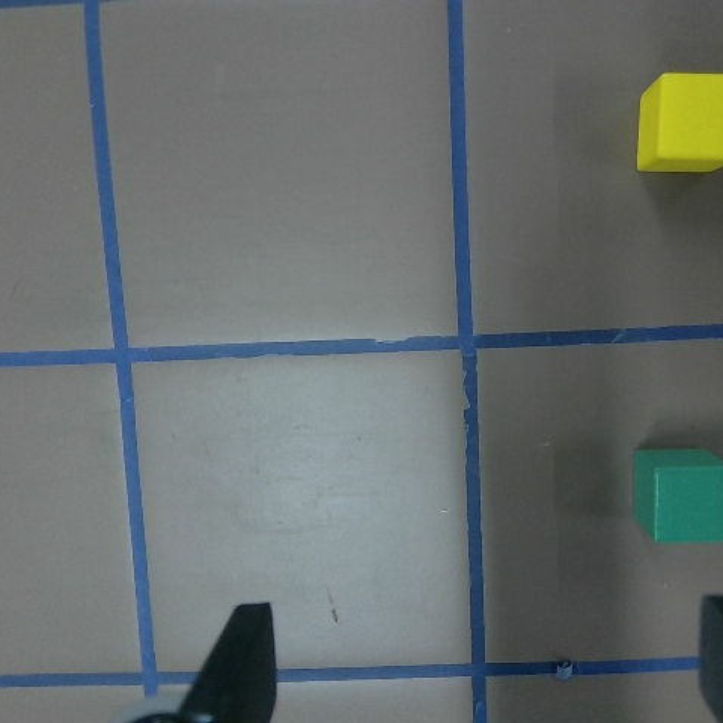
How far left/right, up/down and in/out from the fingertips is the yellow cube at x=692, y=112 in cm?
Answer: 14.5 centimetres to the right, 18.0 centimetres up, 27.3 centimetres forward
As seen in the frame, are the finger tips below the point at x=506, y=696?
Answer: no
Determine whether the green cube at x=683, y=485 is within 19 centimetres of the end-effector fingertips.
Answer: no
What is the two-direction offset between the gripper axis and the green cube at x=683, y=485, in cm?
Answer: 15.0 centimetres to the right, 5.0 centimetres down
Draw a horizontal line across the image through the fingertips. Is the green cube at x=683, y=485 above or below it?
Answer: above
